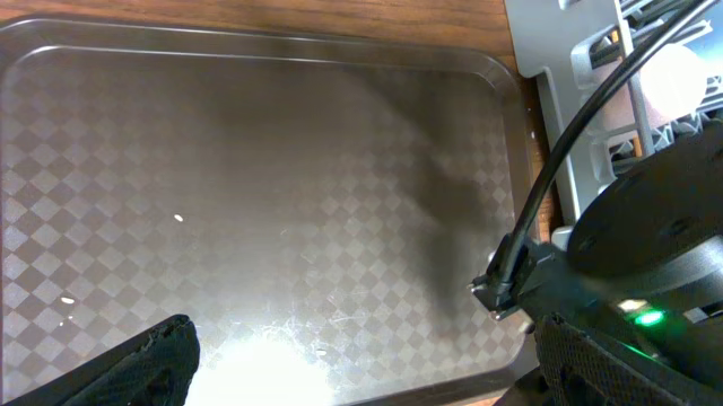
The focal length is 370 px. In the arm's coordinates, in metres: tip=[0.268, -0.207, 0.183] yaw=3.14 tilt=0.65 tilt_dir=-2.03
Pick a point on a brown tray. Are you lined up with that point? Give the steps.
Brown tray: at (267, 182)
Going straight down, the gripper lands at: (281, 276)
Error right in the picture ≈ -0.013 m
Error up in the picture ≈ 0.071 m
Picture right, in the arm's axes = (cos(yaw), sin(yaw)) = (cos(3.14), sin(3.14)) = (-1.000, 0.002)
Picture up, in the arm's axes = (-sin(yaw), cos(yaw)) = (-0.002, -1.000)
Move = error right × picture right + error up × picture up = -0.013 × (-1.000, 0.002) + 0.071 × (-0.002, -1.000) = (0.013, -0.071) m
New position = tip + move = (0.268, -0.207) + (0.013, -0.071) = (0.281, -0.278) m
Length of the move = √(0.013² + (-0.071)²) = 0.072 m
Lined up (within 0.02 m)? 0.072 ≥ 0.02, so no
